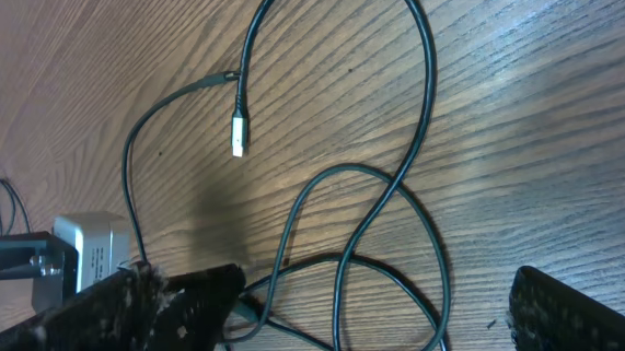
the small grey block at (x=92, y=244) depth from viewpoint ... 172 millimeters.
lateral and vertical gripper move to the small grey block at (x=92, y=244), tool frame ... Left 122 millimeters, down 42 millimeters.
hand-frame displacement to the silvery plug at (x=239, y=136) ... Left 71 millimeters, down 21 millimeters, forward 156 millimeters.
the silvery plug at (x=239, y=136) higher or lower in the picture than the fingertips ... Higher.
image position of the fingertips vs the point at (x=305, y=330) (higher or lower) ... Higher.
